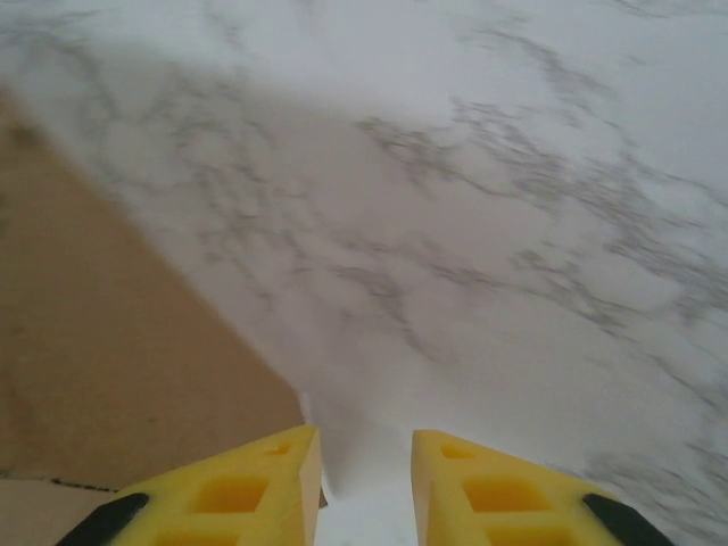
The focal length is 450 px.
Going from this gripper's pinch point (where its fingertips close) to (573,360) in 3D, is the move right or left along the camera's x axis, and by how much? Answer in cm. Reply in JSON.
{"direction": "right", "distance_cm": 8.5}

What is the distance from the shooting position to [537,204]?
21.3cm

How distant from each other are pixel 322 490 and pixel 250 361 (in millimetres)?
65

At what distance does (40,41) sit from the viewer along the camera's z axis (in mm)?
348

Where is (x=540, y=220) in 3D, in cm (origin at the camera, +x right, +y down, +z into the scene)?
(8.3, -2.7, 21.0)

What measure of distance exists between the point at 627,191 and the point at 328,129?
158 millimetres

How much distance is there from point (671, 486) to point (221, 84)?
0.313 meters

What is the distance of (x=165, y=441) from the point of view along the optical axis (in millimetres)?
197

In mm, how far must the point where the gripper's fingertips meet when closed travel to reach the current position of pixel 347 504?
98

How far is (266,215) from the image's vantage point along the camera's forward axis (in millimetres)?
239

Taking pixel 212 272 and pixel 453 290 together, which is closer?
pixel 453 290

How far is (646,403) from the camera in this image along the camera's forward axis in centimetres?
17.1

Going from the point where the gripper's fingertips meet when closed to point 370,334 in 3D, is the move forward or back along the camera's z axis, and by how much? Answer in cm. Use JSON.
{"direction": "forward", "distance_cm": 10.9}

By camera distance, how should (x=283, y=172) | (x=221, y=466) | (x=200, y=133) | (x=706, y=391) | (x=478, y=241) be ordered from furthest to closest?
(x=200, y=133) → (x=283, y=172) → (x=478, y=241) → (x=706, y=391) → (x=221, y=466)

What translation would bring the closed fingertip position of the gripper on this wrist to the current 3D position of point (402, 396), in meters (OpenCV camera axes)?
(0.016, 0.014, 0.095)

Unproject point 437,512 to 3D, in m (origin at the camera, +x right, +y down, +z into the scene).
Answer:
(0.011, 0.034, 0.064)

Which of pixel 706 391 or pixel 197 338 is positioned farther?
pixel 197 338

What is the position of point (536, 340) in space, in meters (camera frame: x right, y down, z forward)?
(0.073, 0.027, 0.188)

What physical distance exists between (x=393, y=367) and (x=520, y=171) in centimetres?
11.6

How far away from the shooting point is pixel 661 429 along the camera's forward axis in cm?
16.6

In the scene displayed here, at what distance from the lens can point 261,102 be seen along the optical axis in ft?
0.903

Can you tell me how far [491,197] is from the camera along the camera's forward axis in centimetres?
21.9

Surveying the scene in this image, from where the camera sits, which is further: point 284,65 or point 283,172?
point 284,65

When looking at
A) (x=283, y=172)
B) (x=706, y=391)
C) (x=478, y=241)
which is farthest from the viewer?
(x=283, y=172)

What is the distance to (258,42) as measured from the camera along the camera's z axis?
0.300 m

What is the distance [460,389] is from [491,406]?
1.4 centimetres

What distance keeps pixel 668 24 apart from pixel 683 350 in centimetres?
18.5
